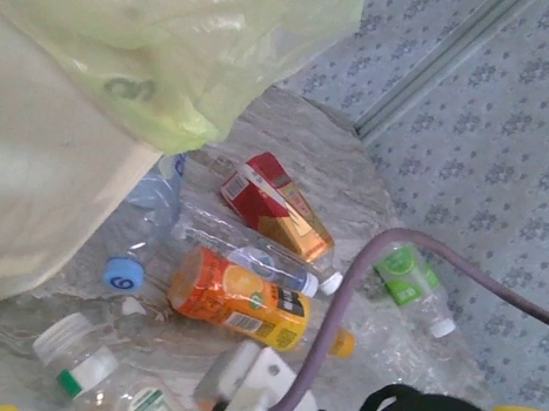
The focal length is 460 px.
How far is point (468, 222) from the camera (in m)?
0.837
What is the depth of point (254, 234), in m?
0.492
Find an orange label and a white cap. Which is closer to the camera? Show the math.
Orange label: at (213, 290), depth: about 39.9 cm
White cap: at (443, 328), depth: about 65.5 cm
Compare the depths: 39.9 < 65.5
Closer: orange label
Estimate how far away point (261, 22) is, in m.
0.165
